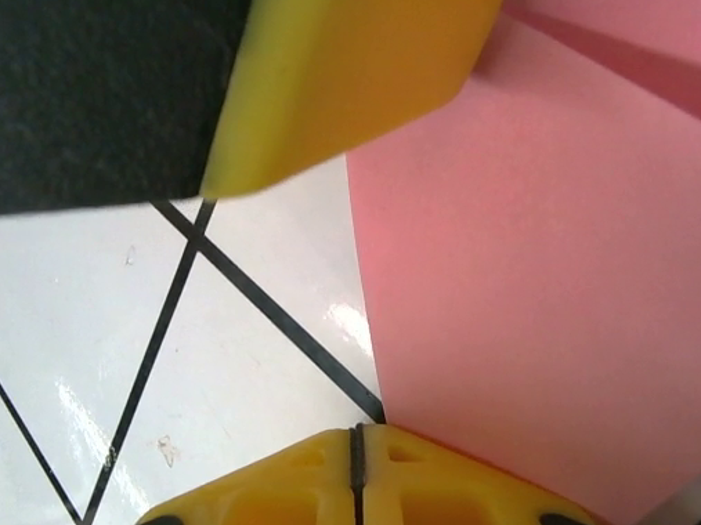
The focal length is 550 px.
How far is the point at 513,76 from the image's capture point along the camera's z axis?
0.08 m

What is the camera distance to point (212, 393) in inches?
4.69

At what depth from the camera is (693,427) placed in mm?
67

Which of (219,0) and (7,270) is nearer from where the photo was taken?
(219,0)

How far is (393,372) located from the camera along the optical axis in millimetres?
90

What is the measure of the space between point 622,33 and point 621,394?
0.05 m

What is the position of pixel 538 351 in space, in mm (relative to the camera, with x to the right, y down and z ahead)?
(26, 12, 76)

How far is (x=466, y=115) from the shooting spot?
81 mm

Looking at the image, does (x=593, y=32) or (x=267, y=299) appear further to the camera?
(x=267, y=299)

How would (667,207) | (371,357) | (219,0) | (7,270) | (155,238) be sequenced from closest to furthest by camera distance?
(219,0) → (667,207) → (371,357) → (155,238) → (7,270)

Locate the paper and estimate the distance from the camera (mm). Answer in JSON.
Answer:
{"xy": [570, 281], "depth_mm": 74}

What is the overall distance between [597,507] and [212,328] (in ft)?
0.26

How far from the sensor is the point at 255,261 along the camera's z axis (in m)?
0.11

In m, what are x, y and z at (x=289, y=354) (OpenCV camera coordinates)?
(-0.012, 0.018, 0.105)

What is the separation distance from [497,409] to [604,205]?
0.03 m

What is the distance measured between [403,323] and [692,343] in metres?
0.04

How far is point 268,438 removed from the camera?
0.11 m

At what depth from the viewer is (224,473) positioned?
0.12 meters
